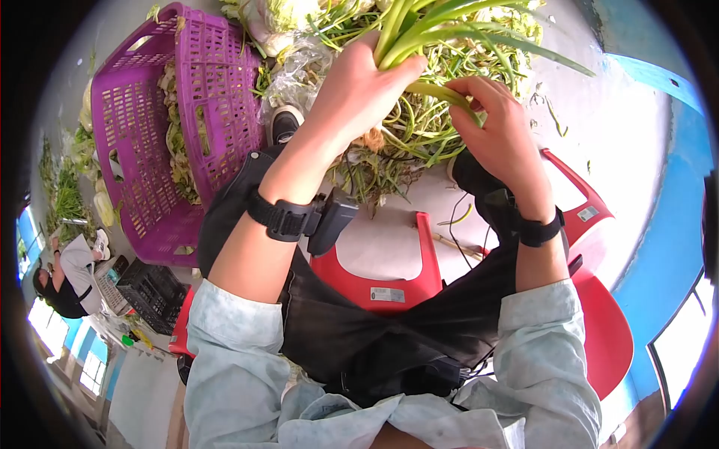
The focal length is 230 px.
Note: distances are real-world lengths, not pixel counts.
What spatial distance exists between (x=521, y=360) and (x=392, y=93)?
1.053 feet

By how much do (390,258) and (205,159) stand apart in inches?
30.76

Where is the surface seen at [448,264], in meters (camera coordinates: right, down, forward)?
(0.323, 0.142, 0.886)

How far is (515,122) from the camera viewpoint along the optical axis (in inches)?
6.91

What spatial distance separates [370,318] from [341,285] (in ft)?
0.41

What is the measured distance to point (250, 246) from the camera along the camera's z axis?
0.587 ft

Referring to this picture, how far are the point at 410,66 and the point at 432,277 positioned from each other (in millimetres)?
527

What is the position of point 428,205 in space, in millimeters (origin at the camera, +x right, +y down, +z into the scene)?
(223, -86, 836)

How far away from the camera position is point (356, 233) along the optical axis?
2.915 feet

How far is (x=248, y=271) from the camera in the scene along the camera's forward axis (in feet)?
0.61

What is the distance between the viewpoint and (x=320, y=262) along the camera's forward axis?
604 millimetres

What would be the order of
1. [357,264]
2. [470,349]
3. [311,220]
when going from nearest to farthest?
1. [311,220]
2. [470,349]
3. [357,264]

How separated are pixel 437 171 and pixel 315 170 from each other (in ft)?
2.19

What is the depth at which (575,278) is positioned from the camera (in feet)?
1.55

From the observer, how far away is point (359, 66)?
0.510 feet

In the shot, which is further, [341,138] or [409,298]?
[409,298]

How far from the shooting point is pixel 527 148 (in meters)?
0.18

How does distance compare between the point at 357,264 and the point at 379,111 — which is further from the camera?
the point at 357,264

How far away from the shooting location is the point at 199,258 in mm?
250

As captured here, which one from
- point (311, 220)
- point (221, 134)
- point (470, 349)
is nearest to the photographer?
point (311, 220)

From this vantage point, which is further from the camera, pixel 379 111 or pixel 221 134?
pixel 221 134

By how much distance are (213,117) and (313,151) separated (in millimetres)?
395

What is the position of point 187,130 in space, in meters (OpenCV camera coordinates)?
(-0.318, -0.173, 0.284)
